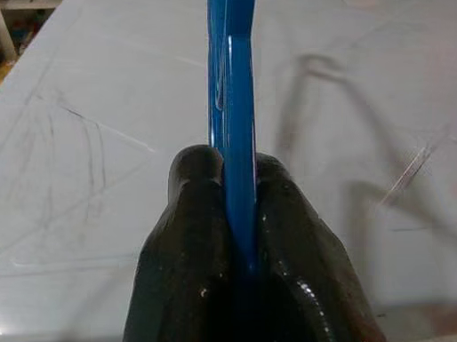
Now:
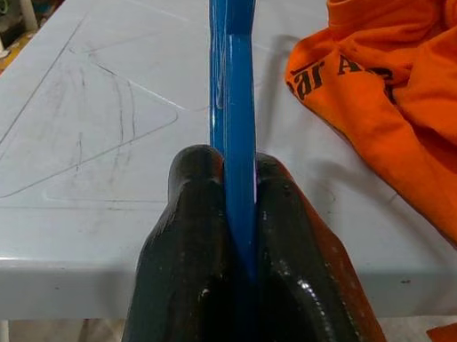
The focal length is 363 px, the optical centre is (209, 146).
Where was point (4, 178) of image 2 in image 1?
out of view
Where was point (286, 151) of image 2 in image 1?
hidden
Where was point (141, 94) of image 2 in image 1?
[111, 137]
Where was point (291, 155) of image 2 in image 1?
hidden
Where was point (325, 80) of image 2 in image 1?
moved
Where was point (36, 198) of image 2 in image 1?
[6, 265]
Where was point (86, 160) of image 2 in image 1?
[56, 217]
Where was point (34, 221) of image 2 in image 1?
[3, 292]
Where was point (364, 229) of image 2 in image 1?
hidden
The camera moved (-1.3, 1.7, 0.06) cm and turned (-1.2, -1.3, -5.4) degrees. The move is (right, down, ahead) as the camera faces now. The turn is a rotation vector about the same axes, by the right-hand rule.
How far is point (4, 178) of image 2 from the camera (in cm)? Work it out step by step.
Match in image 1: out of view, so can't triangulate
Depth: about 16.4 cm
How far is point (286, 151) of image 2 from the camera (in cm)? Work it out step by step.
Match in image 1: hidden, so can't triangulate
Depth: about 19.7 cm
